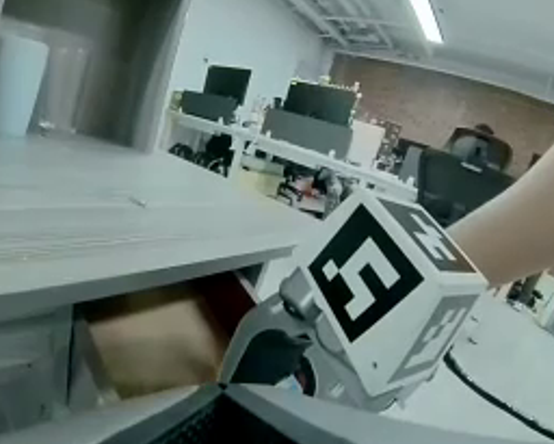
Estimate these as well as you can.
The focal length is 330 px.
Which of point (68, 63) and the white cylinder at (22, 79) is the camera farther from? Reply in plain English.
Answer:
Ranking point (68, 63) and the white cylinder at (22, 79) by depth, the farther comes out as point (68, 63).
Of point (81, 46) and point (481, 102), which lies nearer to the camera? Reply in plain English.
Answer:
Between point (81, 46) and point (481, 102), the one closer to the camera is point (81, 46).
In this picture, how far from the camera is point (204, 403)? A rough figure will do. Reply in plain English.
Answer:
Point (204, 403) sits 0.09 metres from the camera.
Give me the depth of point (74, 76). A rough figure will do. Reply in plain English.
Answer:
The distance between the lens and point (74, 76) is 0.38 metres.
